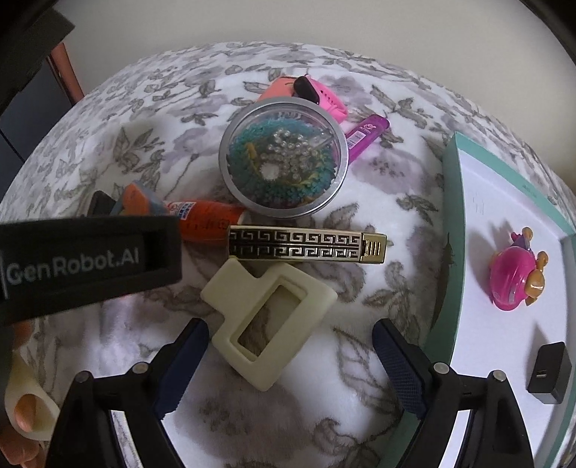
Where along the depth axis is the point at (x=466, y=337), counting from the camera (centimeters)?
around 9.9 centimeters
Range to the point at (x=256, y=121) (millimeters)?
around 118 millimeters
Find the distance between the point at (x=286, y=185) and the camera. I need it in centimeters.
around 11.7 centimeters
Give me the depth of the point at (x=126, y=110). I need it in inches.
around 9.8 inches
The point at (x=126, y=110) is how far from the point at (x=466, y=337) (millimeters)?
around 460 millimeters
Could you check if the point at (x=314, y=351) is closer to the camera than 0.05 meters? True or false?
false
